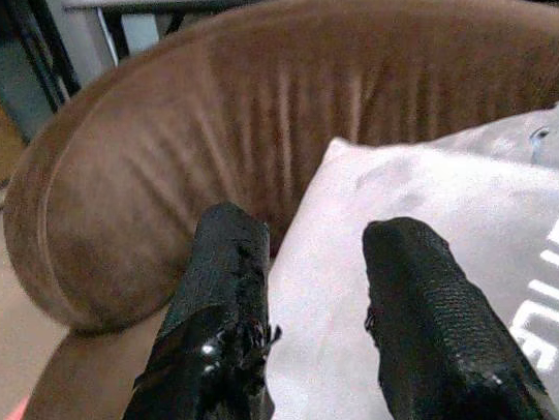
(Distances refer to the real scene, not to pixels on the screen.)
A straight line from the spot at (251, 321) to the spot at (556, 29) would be 56.9 cm long.
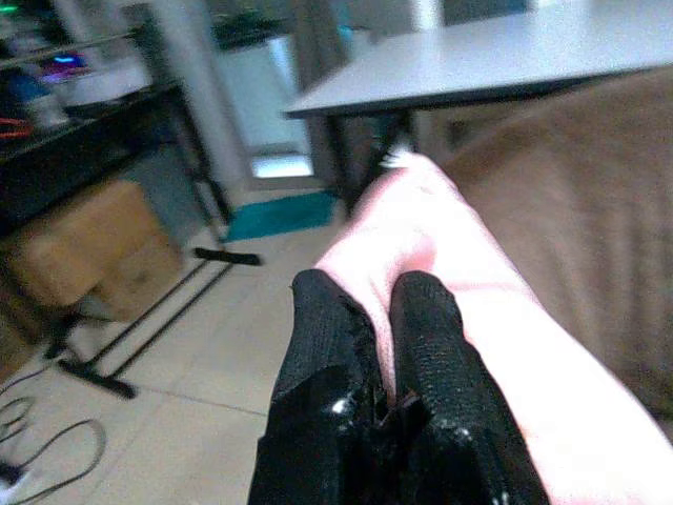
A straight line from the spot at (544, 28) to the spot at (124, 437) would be 136.2 cm long.
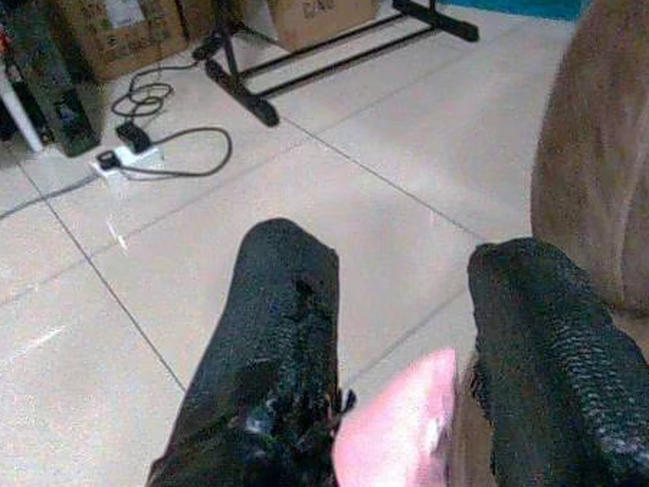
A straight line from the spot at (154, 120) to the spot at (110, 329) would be 64.7 cm long.
